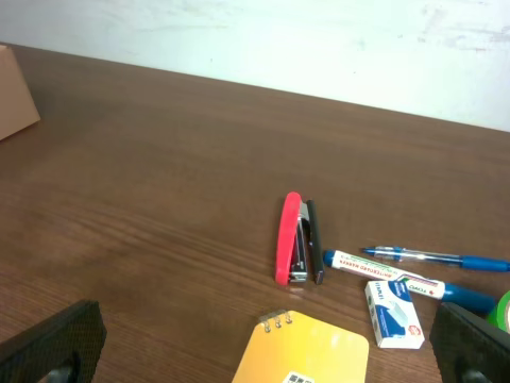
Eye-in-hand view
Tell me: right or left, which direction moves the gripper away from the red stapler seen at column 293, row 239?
left
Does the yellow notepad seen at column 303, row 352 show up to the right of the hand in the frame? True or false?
true
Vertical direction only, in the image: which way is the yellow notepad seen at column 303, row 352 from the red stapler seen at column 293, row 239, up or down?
down
